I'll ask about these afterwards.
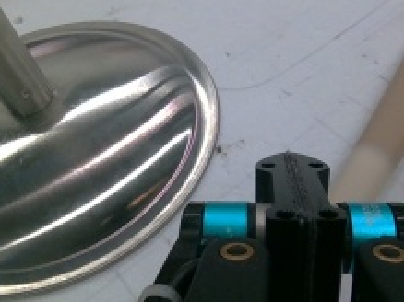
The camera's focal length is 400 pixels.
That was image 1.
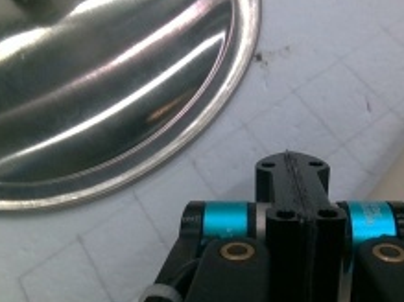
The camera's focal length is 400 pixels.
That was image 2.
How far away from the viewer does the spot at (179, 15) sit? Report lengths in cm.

14.4

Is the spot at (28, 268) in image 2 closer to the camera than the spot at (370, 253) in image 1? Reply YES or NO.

NO

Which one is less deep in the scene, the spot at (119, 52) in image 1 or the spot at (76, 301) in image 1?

spot at (76, 301) in image 1

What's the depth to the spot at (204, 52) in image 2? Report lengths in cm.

13.7

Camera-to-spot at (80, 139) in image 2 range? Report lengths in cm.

13.1

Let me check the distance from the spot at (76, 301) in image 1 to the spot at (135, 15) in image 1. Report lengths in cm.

15.7

